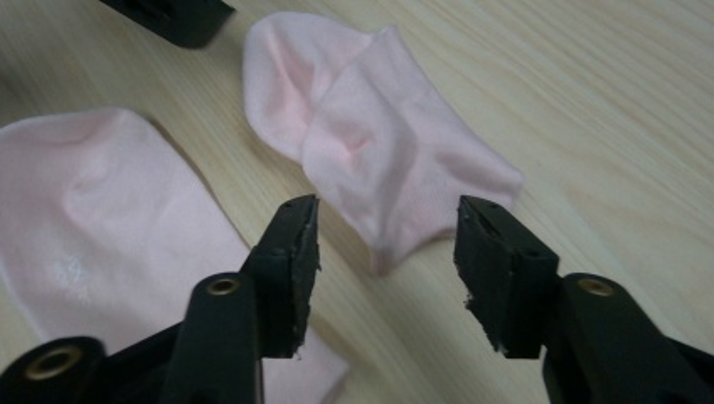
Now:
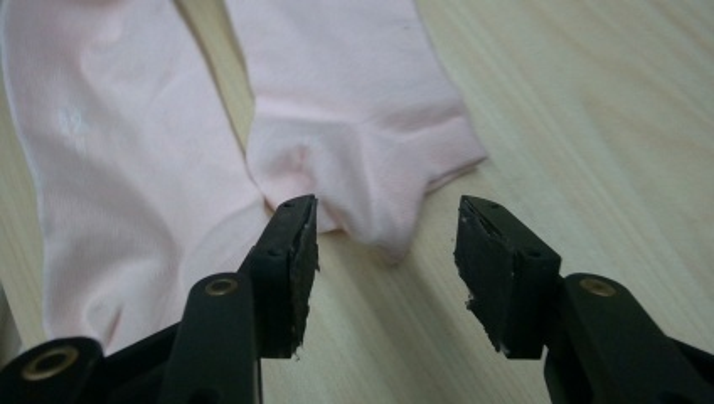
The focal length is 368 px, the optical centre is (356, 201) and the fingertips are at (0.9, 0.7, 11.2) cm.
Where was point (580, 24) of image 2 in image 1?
[547, 120]
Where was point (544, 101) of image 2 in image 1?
[531, 195]
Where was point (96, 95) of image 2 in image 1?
[90, 236]
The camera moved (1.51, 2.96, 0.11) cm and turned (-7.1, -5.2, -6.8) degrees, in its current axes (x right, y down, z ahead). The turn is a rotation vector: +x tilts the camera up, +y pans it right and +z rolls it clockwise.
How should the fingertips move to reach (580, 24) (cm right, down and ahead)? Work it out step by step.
In image 1: (547, 120)
Lens distortion: small
With the camera's turn undone = (547, 120) rotated by (7.1, 5.2, 6.8) degrees = (611, 92)
Disparity in y = 92 − 24 = 68 px
Pixels from centre = 92 − 201 = -109 px
Depth = (focal length × move down − pixels from centre × move ahead) / disparity = (368 × 2.96 − (-109) × 0.11) / 68 = (1089.28 − (-11.99)) / 68 = 1101.27 / 68 = 16.2 cm
Right of the camera ≈ 10.0 cm
Down from the camera ≈ -7.9 cm
Offset = (right, down, depth) − fingertips = (10.0, -7.9, 16.2) − (0.9, 0.7, 11.2) = (9.1, -8.6, 5.0) cm
Between the fingers? no
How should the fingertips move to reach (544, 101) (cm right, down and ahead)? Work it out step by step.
In image 1: (531, 195)
Lens distortion: small
With the camera's turn undone = (531, 195) rotated by (7.1, 5.2, 6.8) degrees = (577, 172)
Disparity in y = 172 − 101 = 71 px
Pixels from centre = 172 − 201 = -29 px
Depth = (focal length × move down − pixels from centre × move ahead) / disparity = (368 × 2.96 − (-29) × 0.11) / 71 = (1089.28 − (-3.19)) / 71 = 1092.47 / 71 = 15.4 cm
Right of the camera = (x − centre x) × depth / focal length = (544 − 356) × 15.4 / 368 = 7.9 cm
Down from the camera = (y − centre y) × depth / focal length = (101 − 201) × 15.4 / 368 = -4.2 cm
Offset = (right, down, depth) − fingertips = (7.9, -4.2, 15.4) − (0.9, 0.7, 11.2) = (7.0, -4.9, 4.2) cm
Between the fingers? no
